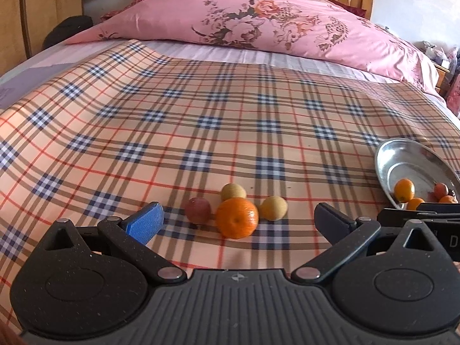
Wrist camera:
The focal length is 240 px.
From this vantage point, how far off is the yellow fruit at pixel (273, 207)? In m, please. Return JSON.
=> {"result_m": 0.244}
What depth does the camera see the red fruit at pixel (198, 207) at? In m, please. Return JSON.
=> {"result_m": 0.236}
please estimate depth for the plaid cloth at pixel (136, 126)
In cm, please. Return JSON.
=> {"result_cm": 36.5}
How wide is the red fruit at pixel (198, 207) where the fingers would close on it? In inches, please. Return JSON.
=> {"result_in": 1.1}
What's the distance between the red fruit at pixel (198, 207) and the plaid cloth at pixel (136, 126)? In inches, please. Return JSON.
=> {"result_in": 8.2}
